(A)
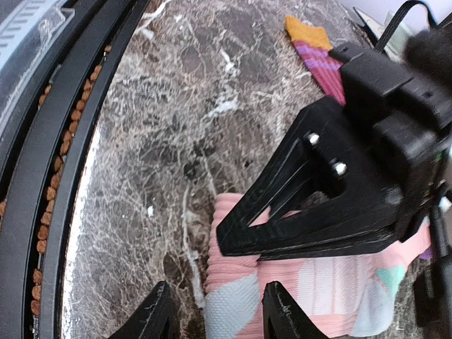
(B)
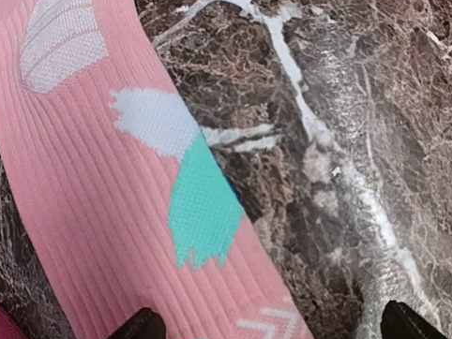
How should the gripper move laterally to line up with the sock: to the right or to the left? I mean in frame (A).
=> right
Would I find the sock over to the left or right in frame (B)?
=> left
